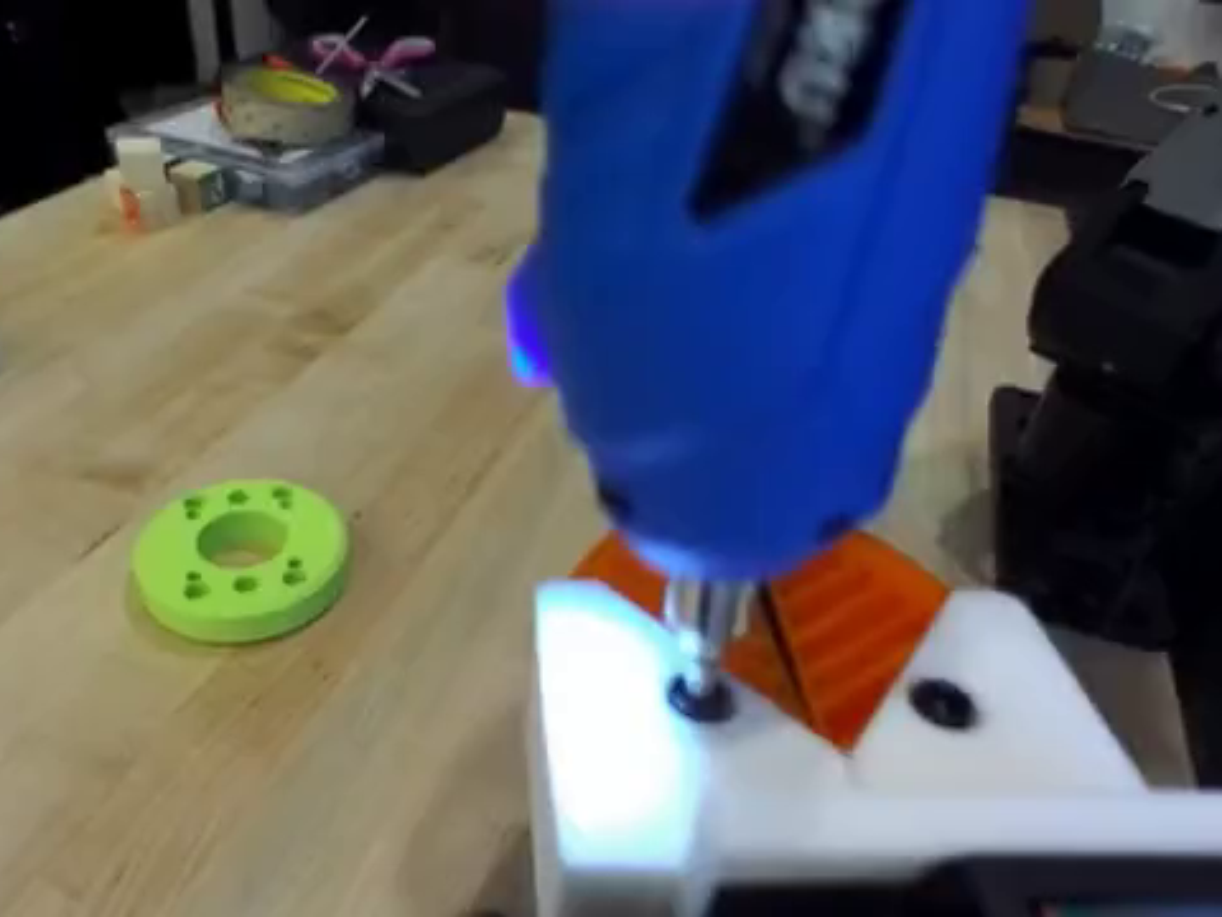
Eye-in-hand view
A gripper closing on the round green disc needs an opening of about 86 millimeters.
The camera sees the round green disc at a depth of 410 millimeters.
